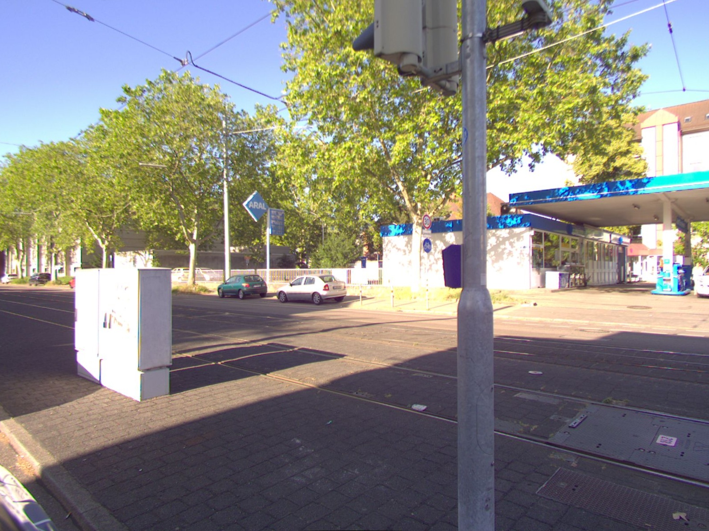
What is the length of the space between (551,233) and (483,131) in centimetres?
2579

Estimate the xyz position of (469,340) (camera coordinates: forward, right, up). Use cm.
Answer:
(866, 227, -142)

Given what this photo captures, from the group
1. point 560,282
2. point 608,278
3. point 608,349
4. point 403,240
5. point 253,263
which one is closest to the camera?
point 608,349

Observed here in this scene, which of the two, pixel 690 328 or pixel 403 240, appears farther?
pixel 403 240

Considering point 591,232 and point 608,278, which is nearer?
point 591,232

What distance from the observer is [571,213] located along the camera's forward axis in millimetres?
26129

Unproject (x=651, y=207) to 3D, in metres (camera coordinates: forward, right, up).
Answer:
(23.93, 16.14, 3.08)

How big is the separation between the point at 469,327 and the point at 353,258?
22.3 m

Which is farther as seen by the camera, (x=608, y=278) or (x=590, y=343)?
(x=608, y=278)

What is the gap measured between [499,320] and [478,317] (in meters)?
1.41

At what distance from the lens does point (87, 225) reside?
44.1m

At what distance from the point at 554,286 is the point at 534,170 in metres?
6.53

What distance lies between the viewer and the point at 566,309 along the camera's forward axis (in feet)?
52.4

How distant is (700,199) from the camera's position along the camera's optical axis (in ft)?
70.6

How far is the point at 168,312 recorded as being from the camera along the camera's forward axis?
491cm

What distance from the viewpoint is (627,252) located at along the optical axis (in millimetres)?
41278

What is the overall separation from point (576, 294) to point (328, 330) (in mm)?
15981

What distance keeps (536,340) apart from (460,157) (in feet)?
24.9

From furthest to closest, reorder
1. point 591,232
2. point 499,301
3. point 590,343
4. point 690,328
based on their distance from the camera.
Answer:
point 591,232 → point 499,301 → point 690,328 → point 590,343

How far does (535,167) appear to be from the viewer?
814 inches

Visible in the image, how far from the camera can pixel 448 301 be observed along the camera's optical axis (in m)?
19.7

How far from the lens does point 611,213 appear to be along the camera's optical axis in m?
26.1

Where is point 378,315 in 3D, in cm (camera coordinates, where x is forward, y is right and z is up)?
(1558, 85, -170)
